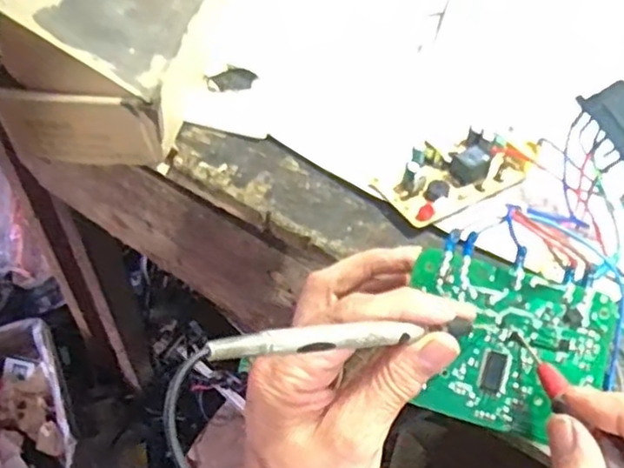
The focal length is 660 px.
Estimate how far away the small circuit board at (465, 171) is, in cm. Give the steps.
Edges: (393, 207), (538, 141)
Physical size ≈ 9.7 cm
Size in the image = √((538 - 393)² + (207 - 141)²) = 159 px
Distance from the camera = focal length · physical size / size in the image = 660 · 9.7 / 159 = 40.3 cm
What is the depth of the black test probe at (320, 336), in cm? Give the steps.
Edges: (205, 347), (469, 326)
Physical size ≈ 10.7 cm
Size in the image = √((469 - 205)² + (347 - 326)²) = 265 px
Distance from the camera = focal length · physical size / size in the image = 660 · 10.7 / 265 = 26.6 cm
